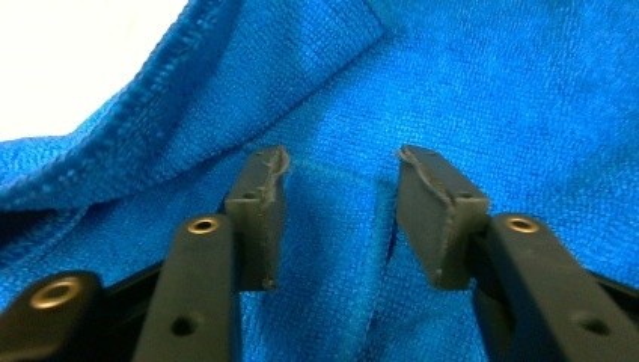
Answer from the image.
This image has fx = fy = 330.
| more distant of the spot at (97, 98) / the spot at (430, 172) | The spot at (97, 98). |
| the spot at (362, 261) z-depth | 10.3 cm. |
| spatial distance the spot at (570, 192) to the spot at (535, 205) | 1.3 cm. |
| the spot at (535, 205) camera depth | 10.5 cm. |
